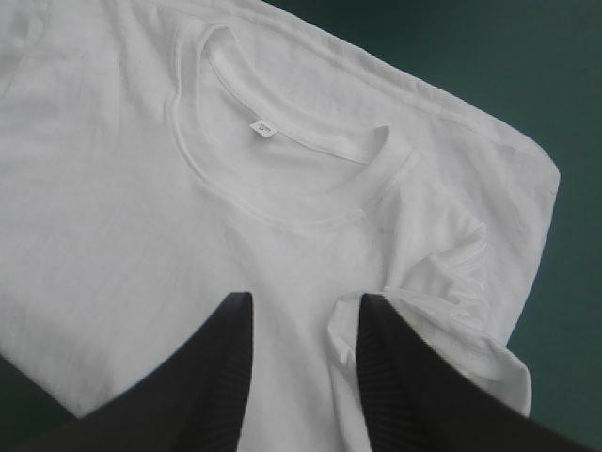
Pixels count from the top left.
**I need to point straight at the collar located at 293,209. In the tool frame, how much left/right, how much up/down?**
Left by 6 mm, down by 42 mm

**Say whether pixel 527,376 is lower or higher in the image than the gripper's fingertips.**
Lower

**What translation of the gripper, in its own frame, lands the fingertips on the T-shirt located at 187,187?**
Left by 80 mm, down by 31 mm, forward by 204 mm

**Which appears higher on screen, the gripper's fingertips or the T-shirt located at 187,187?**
The T-shirt located at 187,187

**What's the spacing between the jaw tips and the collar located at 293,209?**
About 196 mm

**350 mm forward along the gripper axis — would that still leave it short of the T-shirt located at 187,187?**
No

